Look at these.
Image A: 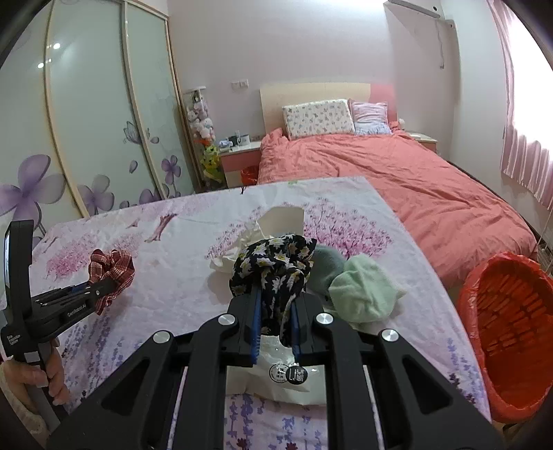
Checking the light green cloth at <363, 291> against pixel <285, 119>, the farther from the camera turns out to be pixel <285, 119>.
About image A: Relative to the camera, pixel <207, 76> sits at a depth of 70 inches.
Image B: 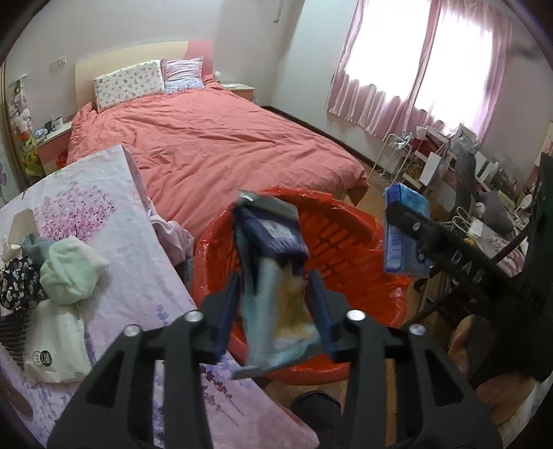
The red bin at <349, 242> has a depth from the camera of 14 inches.
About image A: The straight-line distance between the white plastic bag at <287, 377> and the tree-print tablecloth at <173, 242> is 11 inches.
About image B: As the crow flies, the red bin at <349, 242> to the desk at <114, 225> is 14 inches.
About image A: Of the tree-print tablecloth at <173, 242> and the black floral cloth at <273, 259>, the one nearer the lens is the black floral cloth.
